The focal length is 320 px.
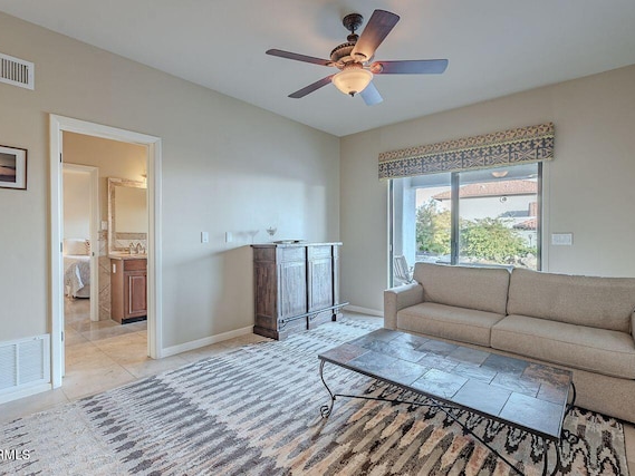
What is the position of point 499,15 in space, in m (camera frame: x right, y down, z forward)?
(1.32, -1.63, 2.40)

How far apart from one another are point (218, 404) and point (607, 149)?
4.32 meters

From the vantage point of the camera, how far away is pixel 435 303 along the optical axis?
11.3ft

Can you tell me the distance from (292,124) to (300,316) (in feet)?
8.91

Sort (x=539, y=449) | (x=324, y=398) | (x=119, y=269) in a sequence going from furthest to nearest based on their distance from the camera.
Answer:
(x=119, y=269)
(x=324, y=398)
(x=539, y=449)

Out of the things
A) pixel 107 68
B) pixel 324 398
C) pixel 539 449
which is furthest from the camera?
pixel 107 68

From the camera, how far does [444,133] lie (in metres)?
4.36

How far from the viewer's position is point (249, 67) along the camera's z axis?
3.12 meters

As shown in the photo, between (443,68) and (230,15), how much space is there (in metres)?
1.58

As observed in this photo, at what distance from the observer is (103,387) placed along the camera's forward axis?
8.35ft

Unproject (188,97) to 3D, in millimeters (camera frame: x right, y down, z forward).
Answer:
(-1402, -1517, 3435)

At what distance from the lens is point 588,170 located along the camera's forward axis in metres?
3.44

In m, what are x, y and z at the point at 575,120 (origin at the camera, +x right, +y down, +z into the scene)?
(2.71, -1.24, 3.48)

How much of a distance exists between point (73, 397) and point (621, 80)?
5.60 m

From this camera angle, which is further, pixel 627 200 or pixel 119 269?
pixel 119 269

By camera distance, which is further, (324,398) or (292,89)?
(292,89)

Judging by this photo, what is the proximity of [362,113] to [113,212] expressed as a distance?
12.6 feet

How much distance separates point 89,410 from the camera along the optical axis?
2198 millimetres

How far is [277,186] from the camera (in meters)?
4.46

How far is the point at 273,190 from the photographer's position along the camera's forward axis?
14.5 feet

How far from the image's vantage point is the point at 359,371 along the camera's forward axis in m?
1.95

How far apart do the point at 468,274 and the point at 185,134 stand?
3.31 m

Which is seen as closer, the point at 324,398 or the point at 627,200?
the point at 324,398
